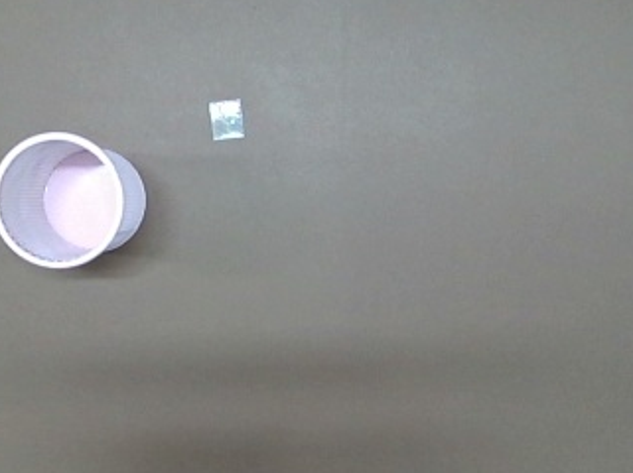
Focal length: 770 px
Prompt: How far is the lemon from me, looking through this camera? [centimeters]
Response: No lemon in this image.

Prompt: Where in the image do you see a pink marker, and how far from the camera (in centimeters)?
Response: Not in this picture.

